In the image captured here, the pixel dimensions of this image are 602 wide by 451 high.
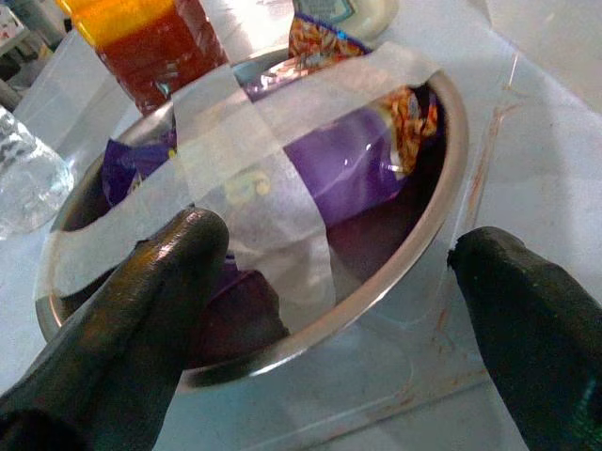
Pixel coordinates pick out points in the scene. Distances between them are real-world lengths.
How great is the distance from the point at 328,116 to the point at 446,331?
73 millimetres

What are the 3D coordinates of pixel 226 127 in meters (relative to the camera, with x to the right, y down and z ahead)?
(-0.026, -0.033, 0.133)

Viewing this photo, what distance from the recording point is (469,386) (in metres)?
0.091

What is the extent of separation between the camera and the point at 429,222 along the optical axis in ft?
0.305

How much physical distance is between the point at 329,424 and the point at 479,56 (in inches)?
6.99

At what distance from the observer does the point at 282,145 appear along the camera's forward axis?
0.119 m

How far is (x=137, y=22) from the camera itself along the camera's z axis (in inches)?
7.09

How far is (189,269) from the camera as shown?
0.257 ft

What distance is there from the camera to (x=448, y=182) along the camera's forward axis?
0.322ft

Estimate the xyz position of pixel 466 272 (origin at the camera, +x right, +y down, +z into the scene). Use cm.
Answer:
(3.9, 1.2, 9.0)

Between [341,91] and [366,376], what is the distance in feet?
0.290

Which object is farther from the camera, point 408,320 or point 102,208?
point 102,208

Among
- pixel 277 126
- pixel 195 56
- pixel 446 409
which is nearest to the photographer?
pixel 446 409

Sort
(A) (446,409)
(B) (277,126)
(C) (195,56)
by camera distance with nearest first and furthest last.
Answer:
(A) (446,409) → (B) (277,126) → (C) (195,56)

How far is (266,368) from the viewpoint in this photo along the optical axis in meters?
0.084

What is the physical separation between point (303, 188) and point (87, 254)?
84 mm

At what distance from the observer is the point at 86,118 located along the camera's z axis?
0.348m

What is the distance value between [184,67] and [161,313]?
6.59 inches

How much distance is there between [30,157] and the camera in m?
0.238

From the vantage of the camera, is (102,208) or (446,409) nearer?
(446,409)

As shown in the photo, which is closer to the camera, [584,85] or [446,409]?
[446,409]

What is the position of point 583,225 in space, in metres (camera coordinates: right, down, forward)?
(0.082, 0.001, 0.111)

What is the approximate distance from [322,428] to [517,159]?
0.111 m
